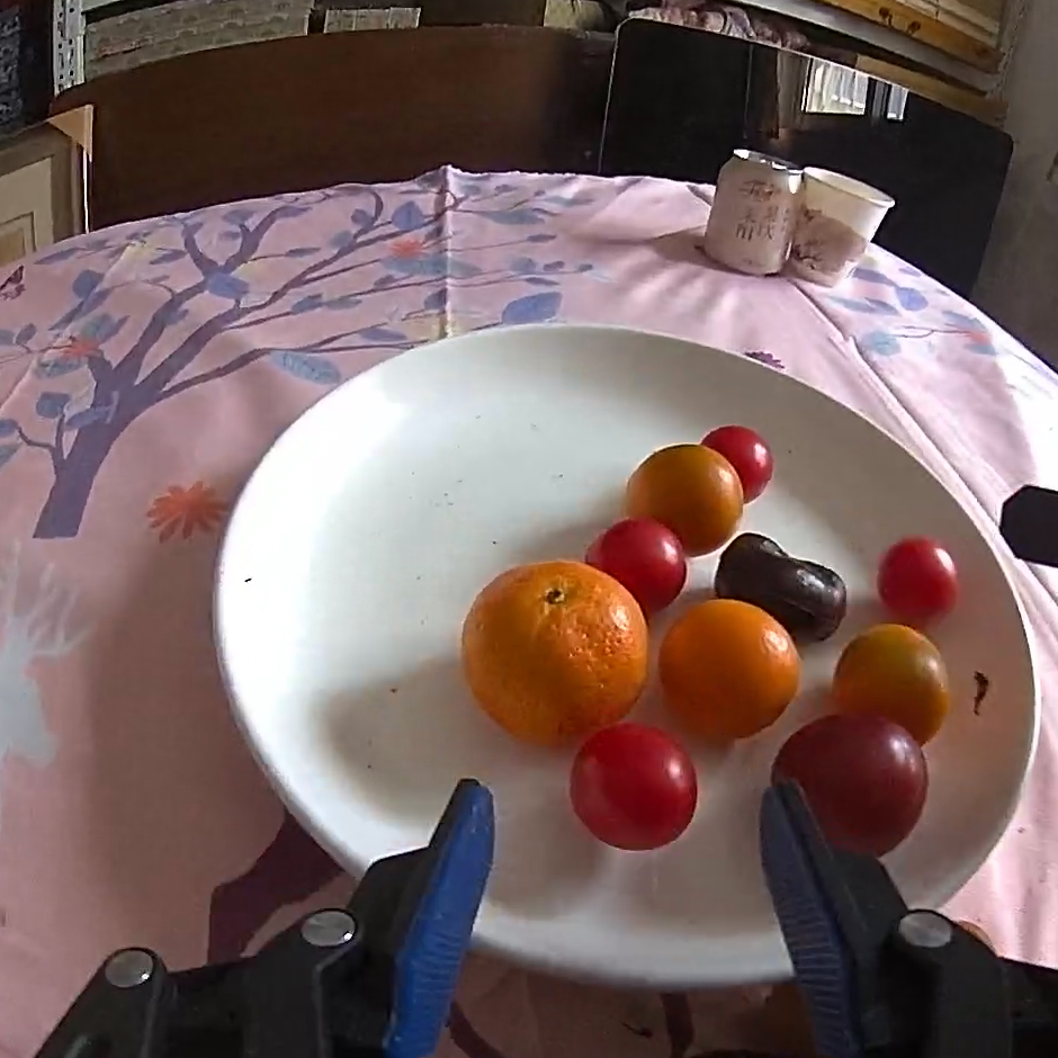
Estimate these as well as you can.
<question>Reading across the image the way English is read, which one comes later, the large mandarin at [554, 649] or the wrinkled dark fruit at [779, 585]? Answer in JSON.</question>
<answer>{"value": "the wrinkled dark fruit"}</answer>
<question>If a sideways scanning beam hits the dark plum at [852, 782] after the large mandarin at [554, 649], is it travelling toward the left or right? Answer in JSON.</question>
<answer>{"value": "right"}</answer>
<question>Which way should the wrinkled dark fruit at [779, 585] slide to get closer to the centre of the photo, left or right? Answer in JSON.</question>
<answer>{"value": "left"}</answer>
